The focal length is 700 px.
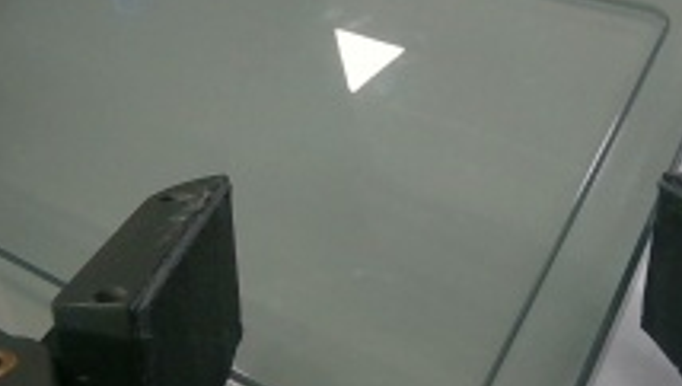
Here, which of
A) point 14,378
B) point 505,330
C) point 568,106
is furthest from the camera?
point 568,106

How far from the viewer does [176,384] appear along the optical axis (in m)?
0.078

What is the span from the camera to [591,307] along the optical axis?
0.120 metres

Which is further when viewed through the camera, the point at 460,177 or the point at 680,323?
the point at 460,177

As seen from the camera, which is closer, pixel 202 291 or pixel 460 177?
pixel 202 291

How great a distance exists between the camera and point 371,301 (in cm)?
13.3

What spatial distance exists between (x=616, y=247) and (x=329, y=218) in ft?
0.188

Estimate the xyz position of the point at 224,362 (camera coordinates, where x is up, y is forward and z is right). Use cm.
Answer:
(-2.3, 9.6, -1.6)

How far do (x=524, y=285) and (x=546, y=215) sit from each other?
0.051 ft

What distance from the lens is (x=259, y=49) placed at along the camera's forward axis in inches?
6.95

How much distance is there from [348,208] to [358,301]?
21mm

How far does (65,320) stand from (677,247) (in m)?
0.074

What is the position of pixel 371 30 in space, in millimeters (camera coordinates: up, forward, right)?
(39, 170, 8)

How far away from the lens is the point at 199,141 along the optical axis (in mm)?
166

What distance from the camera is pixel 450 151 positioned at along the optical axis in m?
0.146

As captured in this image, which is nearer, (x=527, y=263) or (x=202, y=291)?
(x=202, y=291)

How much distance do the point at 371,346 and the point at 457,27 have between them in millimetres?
79

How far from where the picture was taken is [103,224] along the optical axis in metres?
0.153

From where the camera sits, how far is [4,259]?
15.2cm

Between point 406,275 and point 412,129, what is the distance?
0.115ft

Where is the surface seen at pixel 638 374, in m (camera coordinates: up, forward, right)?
(-0.031, 0.113, 0.051)

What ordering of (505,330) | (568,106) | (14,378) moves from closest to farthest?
(14,378) → (505,330) → (568,106)

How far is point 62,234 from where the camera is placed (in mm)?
154
